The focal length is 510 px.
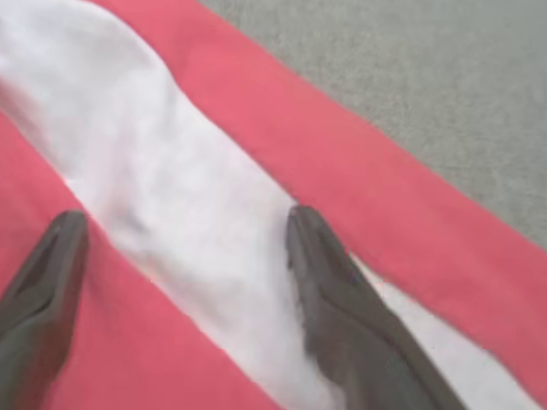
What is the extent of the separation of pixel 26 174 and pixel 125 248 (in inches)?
1.04

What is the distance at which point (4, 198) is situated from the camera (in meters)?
0.095

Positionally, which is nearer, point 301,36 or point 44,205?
point 44,205

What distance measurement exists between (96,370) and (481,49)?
182mm

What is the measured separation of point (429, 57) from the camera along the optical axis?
191 millimetres

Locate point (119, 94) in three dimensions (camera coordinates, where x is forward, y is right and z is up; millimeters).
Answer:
(105, -33, 24)

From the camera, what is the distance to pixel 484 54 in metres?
0.203

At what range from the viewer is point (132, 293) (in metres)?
0.094

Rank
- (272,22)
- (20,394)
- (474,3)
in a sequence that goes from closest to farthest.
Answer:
(20,394), (272,22), (474,3)

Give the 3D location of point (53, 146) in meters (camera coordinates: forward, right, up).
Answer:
(0.102, -0.047, 0.012)

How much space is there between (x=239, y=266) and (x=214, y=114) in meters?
0.035

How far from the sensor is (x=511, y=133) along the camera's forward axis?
0.625 feet

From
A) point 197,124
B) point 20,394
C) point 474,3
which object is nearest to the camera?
point 20,394

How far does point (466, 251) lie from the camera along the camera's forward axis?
128 mm

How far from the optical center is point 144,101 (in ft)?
0.345

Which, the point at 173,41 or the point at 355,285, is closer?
the point at 355,285

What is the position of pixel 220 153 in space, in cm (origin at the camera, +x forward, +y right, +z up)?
(10.8, -1.1, 1.1)

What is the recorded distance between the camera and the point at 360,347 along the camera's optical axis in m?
0.079

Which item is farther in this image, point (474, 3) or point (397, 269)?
point (474, 3)

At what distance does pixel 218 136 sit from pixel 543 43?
171mm

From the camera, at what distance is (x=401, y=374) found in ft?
0.244

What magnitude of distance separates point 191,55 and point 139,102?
21 mm

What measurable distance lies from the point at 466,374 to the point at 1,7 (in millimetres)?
126
